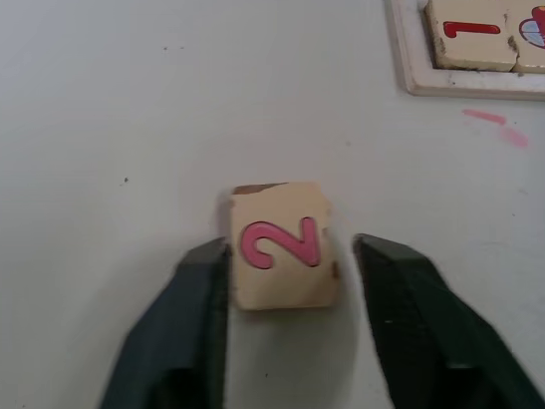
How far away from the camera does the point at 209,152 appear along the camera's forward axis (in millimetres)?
123

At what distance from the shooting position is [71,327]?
0.321 feet

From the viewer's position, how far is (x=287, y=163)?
0.403 feet

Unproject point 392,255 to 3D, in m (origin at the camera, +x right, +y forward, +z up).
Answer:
(0.024, 0.081, -0.011)

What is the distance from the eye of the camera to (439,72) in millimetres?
141

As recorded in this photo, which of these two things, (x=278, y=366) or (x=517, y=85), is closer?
(x=278, y=366)

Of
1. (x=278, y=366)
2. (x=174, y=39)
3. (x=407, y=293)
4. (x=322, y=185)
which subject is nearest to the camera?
(x=407, y=293)

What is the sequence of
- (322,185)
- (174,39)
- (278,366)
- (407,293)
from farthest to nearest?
1. (174,39)
2. (322,185)
3. (278,366)
4. (407,293)

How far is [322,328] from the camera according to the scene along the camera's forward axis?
4.00 inches

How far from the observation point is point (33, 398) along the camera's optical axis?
0.091 meters

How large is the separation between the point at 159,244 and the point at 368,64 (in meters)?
0.097

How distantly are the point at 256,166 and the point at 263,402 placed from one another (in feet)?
0.216

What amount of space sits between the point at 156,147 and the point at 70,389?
0.071 m

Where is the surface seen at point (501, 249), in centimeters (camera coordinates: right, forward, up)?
(6.6, 11.5, -1.3)

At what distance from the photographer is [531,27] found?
0.487 ft

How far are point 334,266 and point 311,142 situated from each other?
1.67 inches

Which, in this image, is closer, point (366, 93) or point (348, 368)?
point (348, 368)

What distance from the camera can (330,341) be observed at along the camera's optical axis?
10.0cm

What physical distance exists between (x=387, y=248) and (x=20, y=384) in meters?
0.093

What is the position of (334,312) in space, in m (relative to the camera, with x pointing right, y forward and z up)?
(0.016, 0.104, -0.028)

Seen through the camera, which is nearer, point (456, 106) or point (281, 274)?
point (281, 274)

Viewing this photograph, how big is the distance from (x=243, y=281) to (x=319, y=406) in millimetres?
35

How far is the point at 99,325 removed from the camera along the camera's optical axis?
3.87 inches
